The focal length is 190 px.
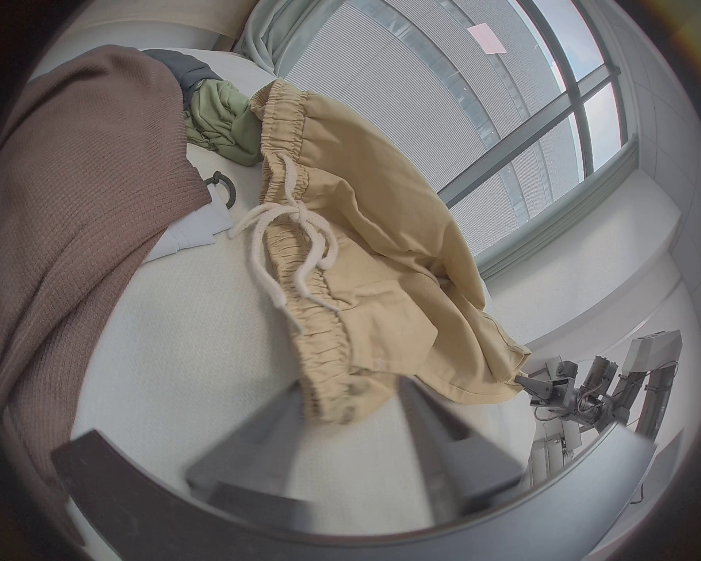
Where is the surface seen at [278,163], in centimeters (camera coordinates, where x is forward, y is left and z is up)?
(11.3, 4.9, 8.0)

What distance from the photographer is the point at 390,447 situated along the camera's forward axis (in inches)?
4.22

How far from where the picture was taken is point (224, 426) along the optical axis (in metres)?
0.062

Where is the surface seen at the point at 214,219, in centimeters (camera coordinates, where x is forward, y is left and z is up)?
(10.4, 8.8, 4.0)

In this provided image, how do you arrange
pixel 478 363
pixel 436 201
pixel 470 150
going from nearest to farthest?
pixel 436 201
pixel 478 363
pixel 470 150

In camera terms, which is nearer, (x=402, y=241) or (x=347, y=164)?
(x=347, y=164)

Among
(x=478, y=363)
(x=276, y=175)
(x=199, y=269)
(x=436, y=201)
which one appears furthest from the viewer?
(x=478, y=363)

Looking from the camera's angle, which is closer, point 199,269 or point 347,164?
point 199,269

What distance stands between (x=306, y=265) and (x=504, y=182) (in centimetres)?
169.1

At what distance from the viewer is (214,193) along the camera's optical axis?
0.373 feet

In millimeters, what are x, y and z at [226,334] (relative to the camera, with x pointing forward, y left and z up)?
(84, 62, -27)

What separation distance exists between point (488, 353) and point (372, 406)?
161 mm

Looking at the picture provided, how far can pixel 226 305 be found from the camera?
0.091 m

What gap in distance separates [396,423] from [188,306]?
0.158 meters

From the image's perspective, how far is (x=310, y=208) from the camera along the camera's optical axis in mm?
145

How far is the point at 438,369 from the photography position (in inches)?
7.15

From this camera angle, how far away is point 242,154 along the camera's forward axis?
0.481ft

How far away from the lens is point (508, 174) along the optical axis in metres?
1.021

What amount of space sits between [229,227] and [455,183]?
1540 millimetres

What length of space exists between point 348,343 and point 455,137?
4.850 feet

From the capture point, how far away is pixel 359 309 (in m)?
0.119

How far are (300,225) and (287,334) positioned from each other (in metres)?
0.077

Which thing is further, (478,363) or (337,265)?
(478,363)
